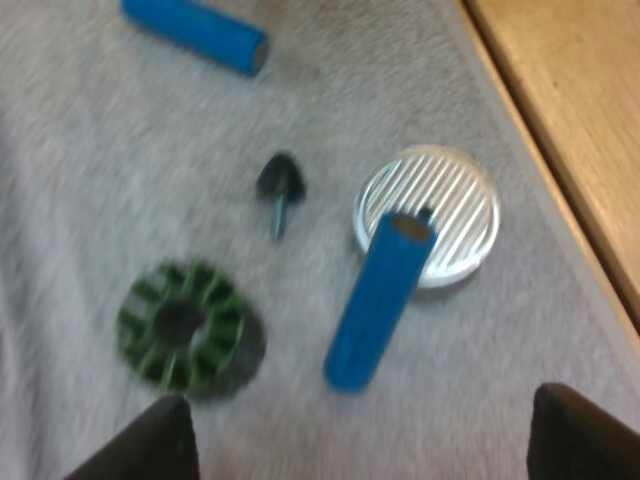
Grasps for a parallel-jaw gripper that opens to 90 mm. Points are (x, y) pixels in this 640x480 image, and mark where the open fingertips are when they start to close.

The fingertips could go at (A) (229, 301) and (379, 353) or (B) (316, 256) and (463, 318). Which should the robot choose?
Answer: B

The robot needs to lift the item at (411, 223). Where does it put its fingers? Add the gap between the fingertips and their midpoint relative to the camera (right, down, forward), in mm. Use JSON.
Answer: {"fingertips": [[320, 283], [431, 341]], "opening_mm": 40, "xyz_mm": [14, 20, 195]}

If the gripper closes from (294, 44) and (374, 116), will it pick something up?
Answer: No

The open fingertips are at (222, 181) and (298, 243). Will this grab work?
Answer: No

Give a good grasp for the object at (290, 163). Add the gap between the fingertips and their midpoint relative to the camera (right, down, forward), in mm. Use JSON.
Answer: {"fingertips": [[257, 217], [308, 152]], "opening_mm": 33, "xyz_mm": [-19, -26, 233]}

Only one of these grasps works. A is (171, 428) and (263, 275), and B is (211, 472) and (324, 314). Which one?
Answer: A

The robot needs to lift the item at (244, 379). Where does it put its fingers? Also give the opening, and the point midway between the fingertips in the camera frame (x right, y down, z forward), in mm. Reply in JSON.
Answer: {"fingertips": [[144, 419], [260, 270]], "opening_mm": 62, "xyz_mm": [-43, 31, 208]}

